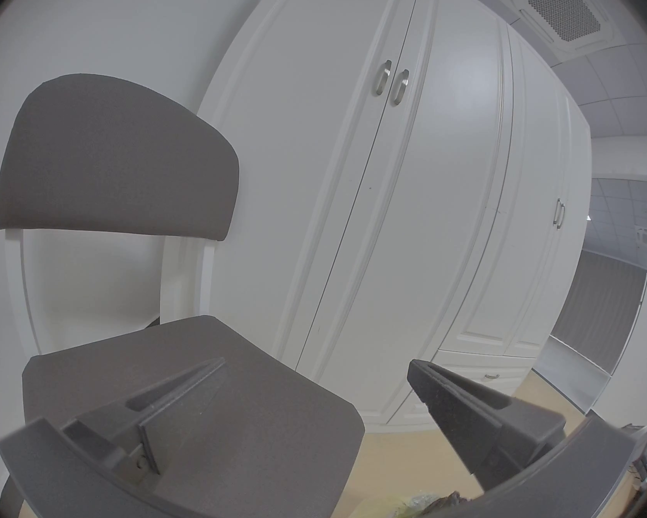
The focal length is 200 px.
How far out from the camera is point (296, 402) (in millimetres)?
246

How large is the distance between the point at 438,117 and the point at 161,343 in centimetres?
73.1

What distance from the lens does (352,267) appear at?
0.447 metres

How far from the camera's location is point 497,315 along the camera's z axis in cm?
53.3

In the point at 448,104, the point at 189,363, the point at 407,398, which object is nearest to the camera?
the point at 189,363

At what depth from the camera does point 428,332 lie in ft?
1.674

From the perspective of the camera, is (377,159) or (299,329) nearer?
(377,159)

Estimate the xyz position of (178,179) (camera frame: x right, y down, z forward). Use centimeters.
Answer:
(-21.7, -12.1, 24.9)

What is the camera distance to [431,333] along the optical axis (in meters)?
0.512

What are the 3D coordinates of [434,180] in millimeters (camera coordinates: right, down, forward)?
(260, -185, 420)

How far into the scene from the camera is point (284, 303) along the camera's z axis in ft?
1.478

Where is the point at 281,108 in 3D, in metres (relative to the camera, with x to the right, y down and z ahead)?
(-0.087, -0.319, 0.358)

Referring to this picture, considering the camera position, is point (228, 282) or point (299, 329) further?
point (299, 329)

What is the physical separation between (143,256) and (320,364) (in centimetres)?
65.1

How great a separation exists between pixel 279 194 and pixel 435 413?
41.2 cm

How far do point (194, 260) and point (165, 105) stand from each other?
32.3 cm

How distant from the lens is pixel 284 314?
1.499 ft

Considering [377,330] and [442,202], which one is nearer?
[442,202]

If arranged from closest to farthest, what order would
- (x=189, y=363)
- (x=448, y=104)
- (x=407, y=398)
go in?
(x=189, y=363) → (x=448, y=104) → (x=407, y=398)

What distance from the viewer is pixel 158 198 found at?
22.8cm

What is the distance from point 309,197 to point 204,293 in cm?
29.6

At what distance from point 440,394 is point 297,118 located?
0.472 meters

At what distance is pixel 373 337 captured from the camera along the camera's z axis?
19.46 inches
